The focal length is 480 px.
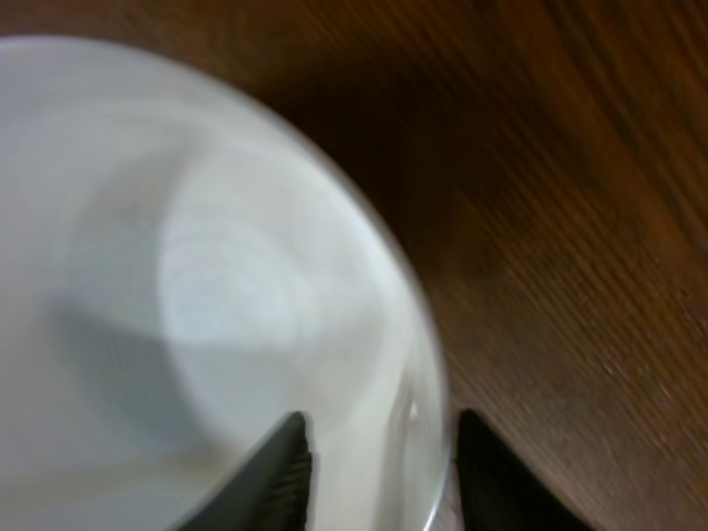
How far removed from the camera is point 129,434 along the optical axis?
13.8cm

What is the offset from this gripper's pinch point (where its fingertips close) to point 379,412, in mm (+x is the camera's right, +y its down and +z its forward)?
(1, 3, 27)

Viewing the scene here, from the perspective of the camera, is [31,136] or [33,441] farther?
[33,441]

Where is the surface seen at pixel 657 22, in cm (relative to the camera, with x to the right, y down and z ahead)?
(6.3, -5.1, 9.5)

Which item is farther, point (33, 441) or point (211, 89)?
point (33, 441)

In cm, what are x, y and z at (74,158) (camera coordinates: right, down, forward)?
(-6.4, -2.5, 11.4)

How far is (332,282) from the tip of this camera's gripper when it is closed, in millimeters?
38

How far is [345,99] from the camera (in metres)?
0.112

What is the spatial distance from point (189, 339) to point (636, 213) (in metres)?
0.115

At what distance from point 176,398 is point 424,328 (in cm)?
7.1

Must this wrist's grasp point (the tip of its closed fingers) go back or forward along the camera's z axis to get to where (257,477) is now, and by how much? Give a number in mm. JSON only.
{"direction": "back", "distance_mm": 27}

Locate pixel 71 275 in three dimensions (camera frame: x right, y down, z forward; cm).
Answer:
(-7.2, 0.2, 12.7)

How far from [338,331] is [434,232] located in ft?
0.111

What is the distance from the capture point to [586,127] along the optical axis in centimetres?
10.3

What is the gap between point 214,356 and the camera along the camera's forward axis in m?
0.129

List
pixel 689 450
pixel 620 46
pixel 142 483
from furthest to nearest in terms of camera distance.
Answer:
pixel 142 483
pixel 689 450
pixel 620 46

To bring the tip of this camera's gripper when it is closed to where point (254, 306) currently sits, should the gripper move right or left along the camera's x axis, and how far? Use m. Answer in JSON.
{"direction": "left", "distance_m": 0.031}

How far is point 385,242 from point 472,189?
24 millimetres

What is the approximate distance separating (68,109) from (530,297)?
0.114 metres

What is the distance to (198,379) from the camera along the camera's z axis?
13.2cm

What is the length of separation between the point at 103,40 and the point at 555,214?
11.5cm

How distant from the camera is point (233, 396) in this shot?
13.2 centimetres

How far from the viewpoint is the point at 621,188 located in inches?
4.12

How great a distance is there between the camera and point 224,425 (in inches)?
5.31

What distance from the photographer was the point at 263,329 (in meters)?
0.123

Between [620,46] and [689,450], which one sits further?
[689,450]

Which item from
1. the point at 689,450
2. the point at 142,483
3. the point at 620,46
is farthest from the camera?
the point at 142,483
